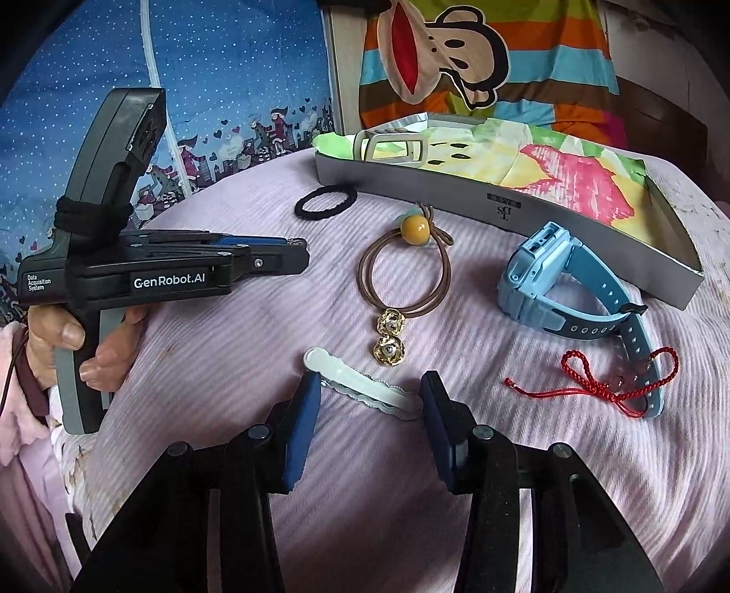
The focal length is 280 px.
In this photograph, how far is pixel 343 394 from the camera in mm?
115

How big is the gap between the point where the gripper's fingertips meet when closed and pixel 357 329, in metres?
0.028

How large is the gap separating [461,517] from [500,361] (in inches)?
2.71

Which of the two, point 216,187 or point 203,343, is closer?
point 203,343

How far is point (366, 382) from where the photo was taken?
0.115m

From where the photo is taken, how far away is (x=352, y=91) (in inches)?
42.94

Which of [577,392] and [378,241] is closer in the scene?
[577,392]

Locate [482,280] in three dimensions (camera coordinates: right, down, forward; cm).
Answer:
(6.4, -1.5, 14.6)

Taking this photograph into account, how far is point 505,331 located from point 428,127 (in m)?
0.373

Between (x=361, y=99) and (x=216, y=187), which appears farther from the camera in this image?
(x=361, y=99)

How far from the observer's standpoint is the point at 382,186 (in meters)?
0.210

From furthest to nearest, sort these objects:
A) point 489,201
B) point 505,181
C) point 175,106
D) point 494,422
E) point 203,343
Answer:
point 175,106 → point 505,181 → point 489,201 → point 203,343 → point 494,422

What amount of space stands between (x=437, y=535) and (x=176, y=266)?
0.142 metres

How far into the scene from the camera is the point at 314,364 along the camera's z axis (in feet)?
0.390

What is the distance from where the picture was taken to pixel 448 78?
0.914 m

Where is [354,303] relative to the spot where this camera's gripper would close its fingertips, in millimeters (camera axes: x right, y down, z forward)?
(-8, -39, 21)

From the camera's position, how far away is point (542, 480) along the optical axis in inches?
2.24

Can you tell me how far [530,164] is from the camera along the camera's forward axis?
0.256 m

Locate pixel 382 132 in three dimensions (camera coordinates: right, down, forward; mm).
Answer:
(13, -146, 200)

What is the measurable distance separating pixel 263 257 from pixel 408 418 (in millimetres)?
113

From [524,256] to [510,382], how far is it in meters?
0.056

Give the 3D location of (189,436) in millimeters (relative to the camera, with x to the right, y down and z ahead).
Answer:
(-73, 53, 89)

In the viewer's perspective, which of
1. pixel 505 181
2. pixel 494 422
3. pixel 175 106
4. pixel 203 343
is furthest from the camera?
pixel 175 106

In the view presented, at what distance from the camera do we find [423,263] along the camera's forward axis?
16.0 cm

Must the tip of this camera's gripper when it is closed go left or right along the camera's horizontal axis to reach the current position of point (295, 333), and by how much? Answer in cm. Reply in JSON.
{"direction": "left", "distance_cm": 3.6}

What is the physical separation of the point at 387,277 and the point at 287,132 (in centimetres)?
99.5

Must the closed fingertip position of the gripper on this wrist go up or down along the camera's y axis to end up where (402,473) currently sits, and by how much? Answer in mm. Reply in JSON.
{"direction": "down", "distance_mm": 25}
